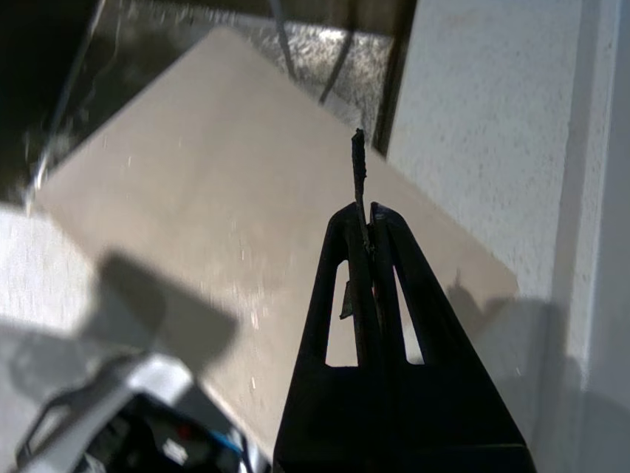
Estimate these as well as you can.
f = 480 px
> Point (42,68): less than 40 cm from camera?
No.
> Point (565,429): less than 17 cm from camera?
No.
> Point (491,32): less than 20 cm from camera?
No.
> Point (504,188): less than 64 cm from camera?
Yes.
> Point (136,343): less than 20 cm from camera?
No.
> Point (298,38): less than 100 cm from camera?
Yes.
